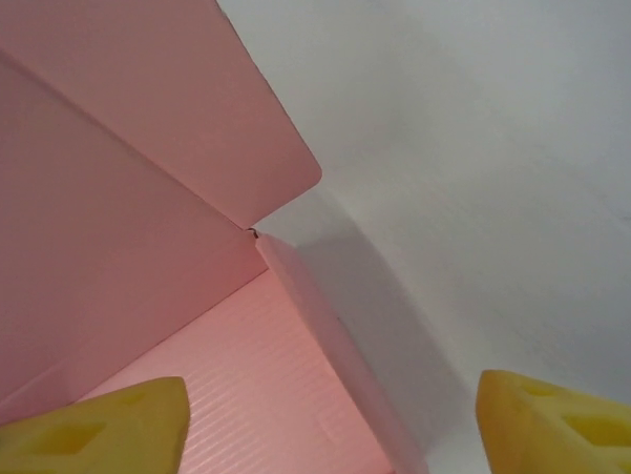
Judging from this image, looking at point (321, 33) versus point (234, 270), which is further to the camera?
point (321, 33)

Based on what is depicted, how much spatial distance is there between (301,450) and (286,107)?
0.15 m

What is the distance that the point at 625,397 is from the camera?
0.14m

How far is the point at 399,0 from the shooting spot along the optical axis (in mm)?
187

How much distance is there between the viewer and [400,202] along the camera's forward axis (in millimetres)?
173

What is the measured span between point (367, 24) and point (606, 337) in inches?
6.49

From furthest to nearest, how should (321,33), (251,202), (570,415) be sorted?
1. (321,33)
2. (251,202)
3. (570,415)

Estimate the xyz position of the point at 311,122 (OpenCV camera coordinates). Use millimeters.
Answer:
(-2, -52, 187)

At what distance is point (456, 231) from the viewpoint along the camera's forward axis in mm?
166

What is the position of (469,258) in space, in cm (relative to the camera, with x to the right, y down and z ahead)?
(6.2, 0.8, 16.4)

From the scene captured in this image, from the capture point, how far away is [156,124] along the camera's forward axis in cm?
8.1

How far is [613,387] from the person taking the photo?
0.15 metres

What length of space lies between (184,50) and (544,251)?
0.15 metres

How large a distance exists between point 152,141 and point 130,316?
86mm

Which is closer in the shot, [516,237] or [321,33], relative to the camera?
[516,237]

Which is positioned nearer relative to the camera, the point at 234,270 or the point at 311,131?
the point at 234,270

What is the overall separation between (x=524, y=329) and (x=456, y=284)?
0.099 ft

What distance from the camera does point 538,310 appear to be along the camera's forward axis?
6.12 inches

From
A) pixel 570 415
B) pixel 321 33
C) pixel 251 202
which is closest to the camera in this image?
pixel 570 415

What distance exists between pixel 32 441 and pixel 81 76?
0.196 ft

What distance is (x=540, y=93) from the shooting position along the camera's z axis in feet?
0.55

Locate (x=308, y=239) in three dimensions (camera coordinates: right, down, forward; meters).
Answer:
(-0.003, 0.001, 0.180)

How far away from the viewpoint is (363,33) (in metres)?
0.19
